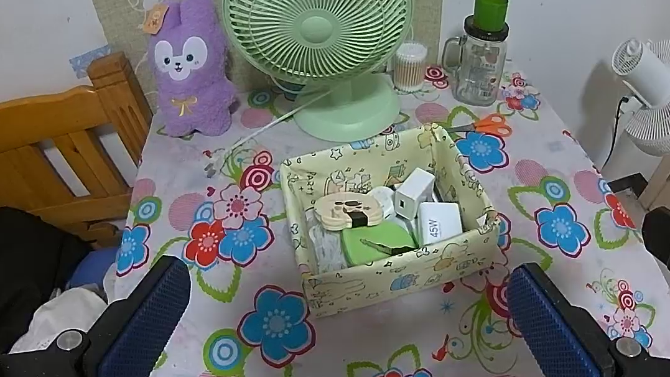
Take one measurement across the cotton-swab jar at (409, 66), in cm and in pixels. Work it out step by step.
Physical span ≈ 8.9 cm
Opposite edges: (408, 93), (410, 42)
Apparent span = √((410 - 408)² + (93 - 42)²) = 51 px
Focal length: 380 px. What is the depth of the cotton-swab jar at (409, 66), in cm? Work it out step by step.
Depth = focal length × physical span / apparent span = 380 × 8.9 / 51 = 66.3 cm
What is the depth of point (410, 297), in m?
0.393
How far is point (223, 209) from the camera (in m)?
0.493
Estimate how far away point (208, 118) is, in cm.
57.5
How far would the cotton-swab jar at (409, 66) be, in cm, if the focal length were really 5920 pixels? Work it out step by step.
Depth = focal length × physical span / apparent span = 5920 × 8.9 / 51 = 1033.1 cm
